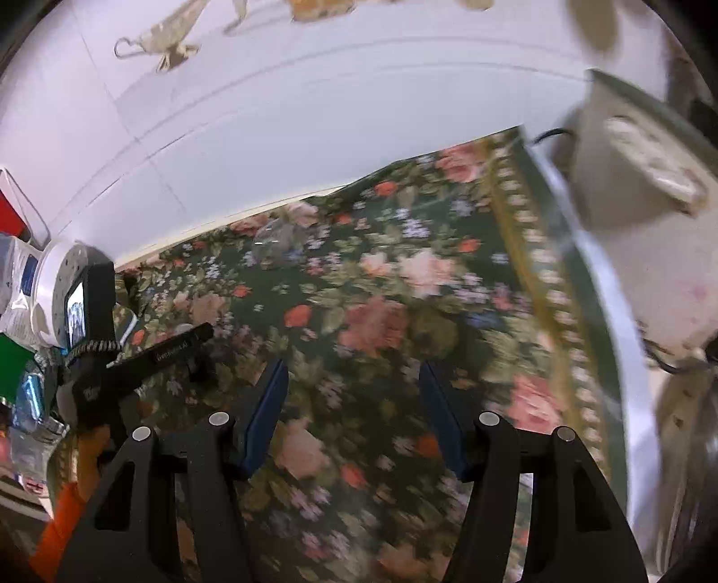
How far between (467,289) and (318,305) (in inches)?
5.41

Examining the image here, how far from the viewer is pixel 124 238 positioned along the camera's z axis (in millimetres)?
323

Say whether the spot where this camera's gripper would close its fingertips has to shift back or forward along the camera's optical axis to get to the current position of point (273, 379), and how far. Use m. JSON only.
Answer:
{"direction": "back", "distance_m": 0.030}

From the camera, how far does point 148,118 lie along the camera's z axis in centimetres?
18.9

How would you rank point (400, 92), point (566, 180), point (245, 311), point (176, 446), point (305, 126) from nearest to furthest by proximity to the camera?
point (176, 446) → point (566, 180) → point (400, 92) → point (305, 126) → point (245, 311)

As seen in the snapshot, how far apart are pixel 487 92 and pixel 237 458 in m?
0.332

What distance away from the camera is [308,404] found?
210mm

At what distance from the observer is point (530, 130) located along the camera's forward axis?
0.225 metres

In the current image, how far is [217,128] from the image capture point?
0.734 feet

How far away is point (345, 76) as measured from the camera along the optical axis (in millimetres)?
194

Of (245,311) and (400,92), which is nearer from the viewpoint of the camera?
(400,92)

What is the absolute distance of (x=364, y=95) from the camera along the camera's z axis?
0.212 m

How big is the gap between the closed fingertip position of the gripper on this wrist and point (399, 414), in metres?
0.087

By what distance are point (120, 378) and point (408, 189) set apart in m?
0.317

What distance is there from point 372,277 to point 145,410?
301 millimetres

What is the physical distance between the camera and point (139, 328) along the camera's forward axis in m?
0.304

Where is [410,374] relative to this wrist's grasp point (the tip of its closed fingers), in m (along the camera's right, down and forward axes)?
(0.044, 0.024, 0.077)

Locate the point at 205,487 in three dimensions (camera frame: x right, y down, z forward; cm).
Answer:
(-3.4, 4.5, 4.6)

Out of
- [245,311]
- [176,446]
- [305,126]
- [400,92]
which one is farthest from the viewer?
[245,311]

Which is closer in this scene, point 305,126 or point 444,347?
point 444,347

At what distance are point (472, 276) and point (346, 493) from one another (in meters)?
0.209

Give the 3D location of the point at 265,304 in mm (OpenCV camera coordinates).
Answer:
(-88, 8, 274)

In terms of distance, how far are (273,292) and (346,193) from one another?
133 mm

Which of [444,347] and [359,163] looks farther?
[359,163]

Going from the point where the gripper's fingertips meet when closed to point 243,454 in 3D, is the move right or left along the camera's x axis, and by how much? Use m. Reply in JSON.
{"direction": "left", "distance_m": 0.031}

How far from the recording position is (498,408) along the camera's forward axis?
17.3cm

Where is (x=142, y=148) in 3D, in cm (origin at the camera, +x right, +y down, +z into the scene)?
(-24.5, -17.4, 21.7)
